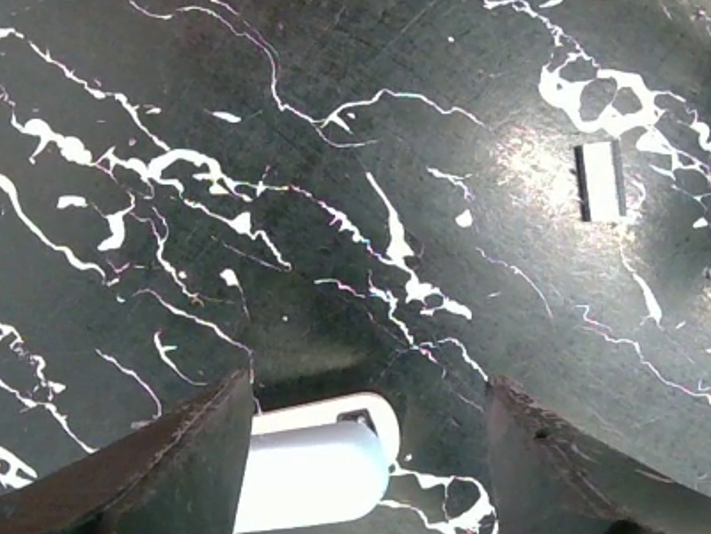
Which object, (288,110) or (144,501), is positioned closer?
(144,501)

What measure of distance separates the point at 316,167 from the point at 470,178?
0.185 feet

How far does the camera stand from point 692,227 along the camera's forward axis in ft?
0.799

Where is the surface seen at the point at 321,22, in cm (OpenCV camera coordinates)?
(-1.2, -8.8, 25.3)

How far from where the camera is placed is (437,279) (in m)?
0.255

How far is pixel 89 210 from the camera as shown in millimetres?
268

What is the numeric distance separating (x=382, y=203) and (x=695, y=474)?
0.154 meters

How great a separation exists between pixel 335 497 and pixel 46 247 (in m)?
0.152

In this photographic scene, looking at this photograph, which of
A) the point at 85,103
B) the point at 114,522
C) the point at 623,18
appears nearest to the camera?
the point at 114,522

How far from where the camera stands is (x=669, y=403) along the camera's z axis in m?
0.249

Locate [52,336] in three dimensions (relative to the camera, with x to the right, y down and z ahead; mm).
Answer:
(-119, 27, 274)

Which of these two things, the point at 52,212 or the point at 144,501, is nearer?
the point at 144,501

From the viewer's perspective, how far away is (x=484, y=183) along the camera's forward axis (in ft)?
0.823

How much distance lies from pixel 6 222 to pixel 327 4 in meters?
0.149

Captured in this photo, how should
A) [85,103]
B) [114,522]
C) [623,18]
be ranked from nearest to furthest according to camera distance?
[114,522]
[623,18]
[85,103]

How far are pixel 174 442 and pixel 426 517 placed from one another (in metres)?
0.184

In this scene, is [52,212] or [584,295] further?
[52,212]

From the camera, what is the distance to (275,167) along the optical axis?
259 millimetres

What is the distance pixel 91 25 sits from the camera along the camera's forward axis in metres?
0.263

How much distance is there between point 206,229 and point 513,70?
12.6 centimetres

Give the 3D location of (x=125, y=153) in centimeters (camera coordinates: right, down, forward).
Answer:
(-8.7, -4.3, 26.5)

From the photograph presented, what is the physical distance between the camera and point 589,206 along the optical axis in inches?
9.71

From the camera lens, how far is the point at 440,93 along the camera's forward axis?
0.250 meters
